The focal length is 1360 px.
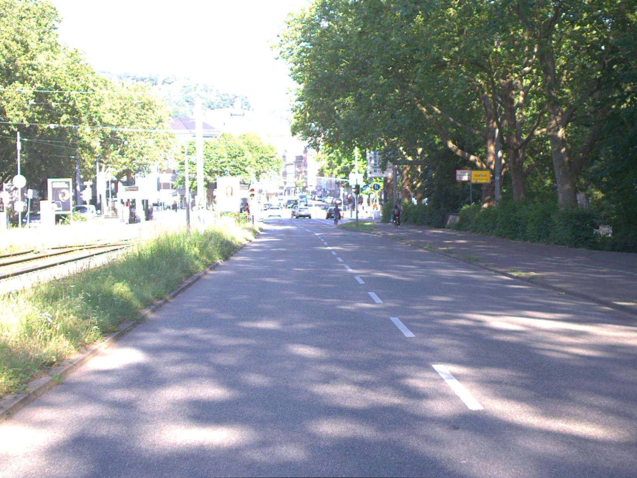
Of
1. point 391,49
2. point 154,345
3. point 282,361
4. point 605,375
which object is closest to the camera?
point 605,375

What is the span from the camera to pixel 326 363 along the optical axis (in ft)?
43.7

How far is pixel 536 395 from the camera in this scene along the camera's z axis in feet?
36.7

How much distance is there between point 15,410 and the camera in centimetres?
977

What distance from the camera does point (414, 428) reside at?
956cm

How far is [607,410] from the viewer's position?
10401mm

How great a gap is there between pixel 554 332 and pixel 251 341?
390 centimetres

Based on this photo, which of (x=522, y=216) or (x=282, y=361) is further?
(x=522, y=216)

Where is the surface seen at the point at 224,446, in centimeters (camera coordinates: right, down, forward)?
(-60, 133, 879)

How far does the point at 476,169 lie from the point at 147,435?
6815 centimetres

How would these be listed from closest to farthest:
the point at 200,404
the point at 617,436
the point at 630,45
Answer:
the point at 617,436, the point at 200,404, the point at 630,45

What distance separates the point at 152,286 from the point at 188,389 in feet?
30.2

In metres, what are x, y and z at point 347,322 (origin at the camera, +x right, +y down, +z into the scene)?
(0.38, 1.09, 18.06)

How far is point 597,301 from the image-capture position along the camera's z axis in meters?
22.5

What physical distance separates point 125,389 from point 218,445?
9.16ft

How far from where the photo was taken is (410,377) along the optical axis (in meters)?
12.3

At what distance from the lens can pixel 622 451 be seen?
8.60m

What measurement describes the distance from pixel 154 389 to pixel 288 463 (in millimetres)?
3468

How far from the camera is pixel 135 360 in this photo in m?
13.6

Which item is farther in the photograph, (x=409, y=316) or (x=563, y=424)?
(x=409, y=316)

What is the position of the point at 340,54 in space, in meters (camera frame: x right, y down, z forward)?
(0.91, -7.52, 55.91)

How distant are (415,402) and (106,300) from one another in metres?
7.30

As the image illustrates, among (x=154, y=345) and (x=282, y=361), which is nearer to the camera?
(x=282, y=361)
